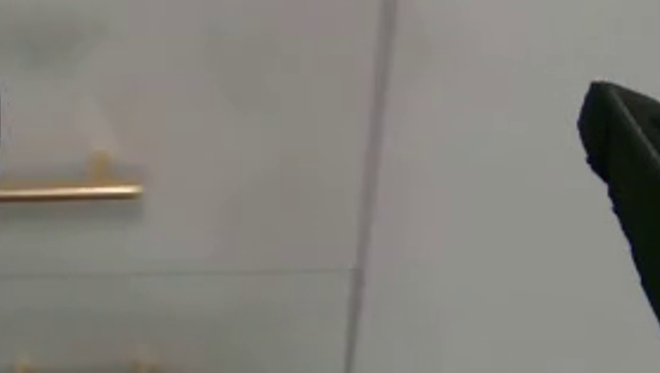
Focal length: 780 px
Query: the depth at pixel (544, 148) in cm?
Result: 46.9
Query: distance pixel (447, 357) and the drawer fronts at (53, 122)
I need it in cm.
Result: 38.4
